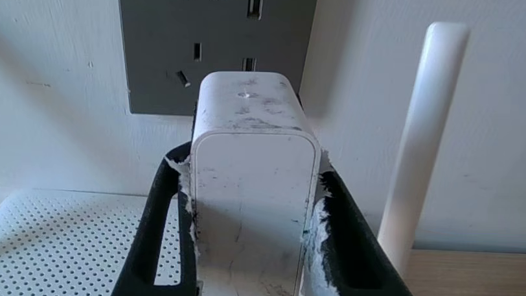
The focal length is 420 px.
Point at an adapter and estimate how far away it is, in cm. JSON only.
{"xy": [253, 198], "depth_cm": 10.0}
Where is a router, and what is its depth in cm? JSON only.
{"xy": [52, 289], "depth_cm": 23.4}
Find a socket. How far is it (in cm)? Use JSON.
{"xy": [217, 23], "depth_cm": 20.0}
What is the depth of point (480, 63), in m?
0.230
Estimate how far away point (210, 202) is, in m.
0.101
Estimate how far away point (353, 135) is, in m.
0.258
